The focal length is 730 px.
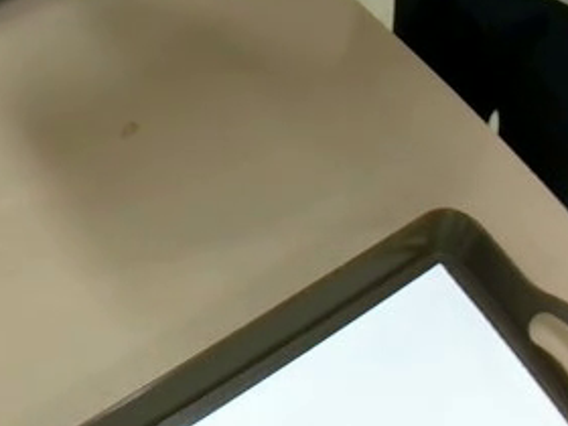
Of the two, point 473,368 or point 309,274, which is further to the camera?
point 309,274

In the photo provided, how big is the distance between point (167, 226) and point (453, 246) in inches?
8.19

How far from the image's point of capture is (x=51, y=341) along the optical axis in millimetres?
488

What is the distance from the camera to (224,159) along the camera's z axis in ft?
1.85

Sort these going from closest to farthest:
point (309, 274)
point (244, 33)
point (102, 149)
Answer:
point (309, 274) < point (102, 149) < point (244, 33)

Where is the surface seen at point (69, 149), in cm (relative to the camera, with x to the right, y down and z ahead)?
(-17.1, -5.3, 57.0)

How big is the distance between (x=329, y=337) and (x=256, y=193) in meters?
0.13

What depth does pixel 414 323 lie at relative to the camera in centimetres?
49.2

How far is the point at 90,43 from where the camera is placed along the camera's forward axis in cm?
62.8

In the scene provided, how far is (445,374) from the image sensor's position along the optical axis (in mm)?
475

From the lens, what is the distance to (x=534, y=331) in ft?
1.60

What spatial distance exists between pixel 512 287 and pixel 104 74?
14.72 inches

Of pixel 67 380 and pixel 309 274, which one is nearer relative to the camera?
pixel 67 380

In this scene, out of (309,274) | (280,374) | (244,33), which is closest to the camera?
(280,374)

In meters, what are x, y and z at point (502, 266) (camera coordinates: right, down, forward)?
(0.154, 0.035, 0.498)

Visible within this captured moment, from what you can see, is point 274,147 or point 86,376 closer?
point 86,376

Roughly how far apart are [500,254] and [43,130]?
14.61 inches

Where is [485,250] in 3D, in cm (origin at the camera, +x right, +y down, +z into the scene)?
(14.3, 2.4, 50.3)

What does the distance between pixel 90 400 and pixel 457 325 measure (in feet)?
0.84

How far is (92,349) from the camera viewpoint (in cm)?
48.6

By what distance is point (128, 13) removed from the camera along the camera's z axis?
645 mm

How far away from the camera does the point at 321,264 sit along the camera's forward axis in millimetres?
521

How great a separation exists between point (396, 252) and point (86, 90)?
0.958 feet
